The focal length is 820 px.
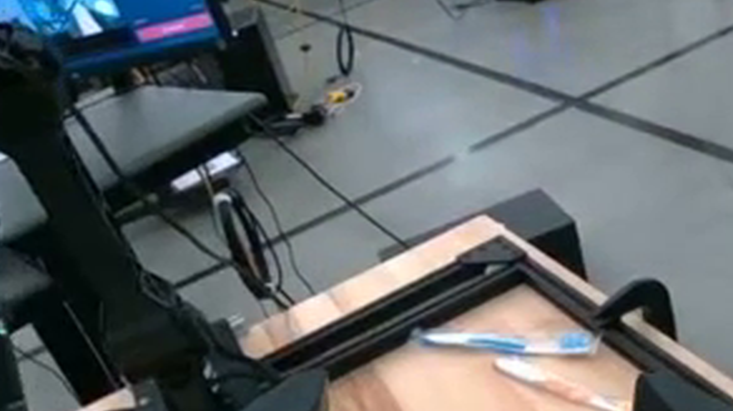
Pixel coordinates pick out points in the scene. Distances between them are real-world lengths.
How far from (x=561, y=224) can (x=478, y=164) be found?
1.123 meters

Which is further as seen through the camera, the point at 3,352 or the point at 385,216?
the point at 385,216

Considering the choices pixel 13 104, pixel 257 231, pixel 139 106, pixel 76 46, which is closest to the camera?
pixel 13 104

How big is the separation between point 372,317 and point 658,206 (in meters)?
1.948

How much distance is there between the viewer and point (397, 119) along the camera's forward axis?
4.107 metres

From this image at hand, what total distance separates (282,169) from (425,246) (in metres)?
3.000

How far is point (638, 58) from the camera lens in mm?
3802

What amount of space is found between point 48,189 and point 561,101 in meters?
3.213

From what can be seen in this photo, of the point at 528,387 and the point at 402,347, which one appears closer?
the point at 528,387

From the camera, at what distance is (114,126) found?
57.28 inches

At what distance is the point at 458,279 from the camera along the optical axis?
89.7cm

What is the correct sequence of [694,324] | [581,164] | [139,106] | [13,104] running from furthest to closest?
[581,164] → [694,324] → [139,106] → [13,104]

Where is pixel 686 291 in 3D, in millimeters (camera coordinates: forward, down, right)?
(2157, 237, 876)

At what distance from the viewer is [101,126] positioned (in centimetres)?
148.1

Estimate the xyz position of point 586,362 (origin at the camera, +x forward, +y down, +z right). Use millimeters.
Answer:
(720, 143, 200)

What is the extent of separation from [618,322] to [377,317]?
266 mm

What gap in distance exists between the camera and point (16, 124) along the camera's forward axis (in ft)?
2.090

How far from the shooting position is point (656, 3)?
441.9 cm

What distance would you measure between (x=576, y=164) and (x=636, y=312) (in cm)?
238.1

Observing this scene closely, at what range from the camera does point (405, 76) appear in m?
4.696

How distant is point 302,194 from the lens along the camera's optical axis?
11.920 ft

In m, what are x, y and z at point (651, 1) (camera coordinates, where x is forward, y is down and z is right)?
(4.477, -1.125, 1.578)

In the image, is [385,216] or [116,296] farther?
[385,216]
